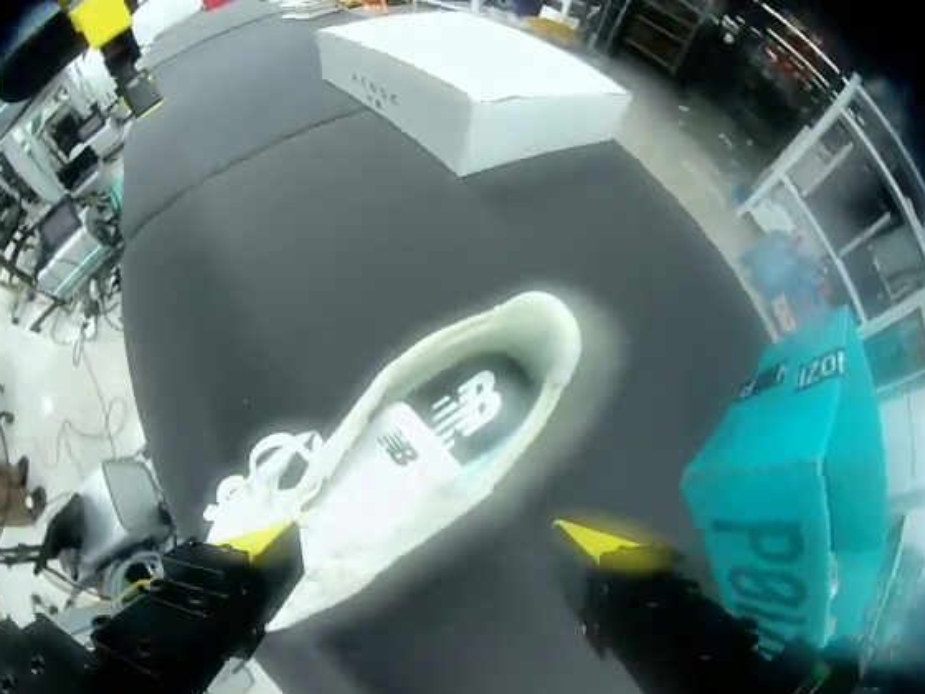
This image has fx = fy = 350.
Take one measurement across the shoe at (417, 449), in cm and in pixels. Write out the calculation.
Real size ≈ 7.9 cm
Edge pixels: (374, 381), (460, 518)
Size in the image = √((460 - 374)² + (518 - 381)²) = 162 px
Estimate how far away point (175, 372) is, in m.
0.25
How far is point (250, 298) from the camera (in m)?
0.27
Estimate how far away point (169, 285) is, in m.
0.27
